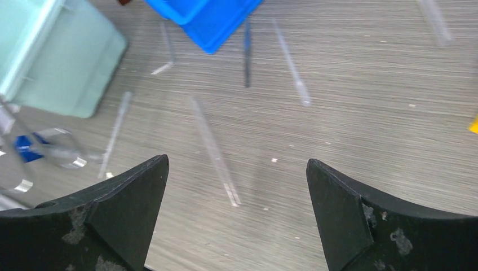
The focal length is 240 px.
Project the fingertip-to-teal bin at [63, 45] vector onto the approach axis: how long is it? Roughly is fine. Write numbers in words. two hundred forty-three millimetres
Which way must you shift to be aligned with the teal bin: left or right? left
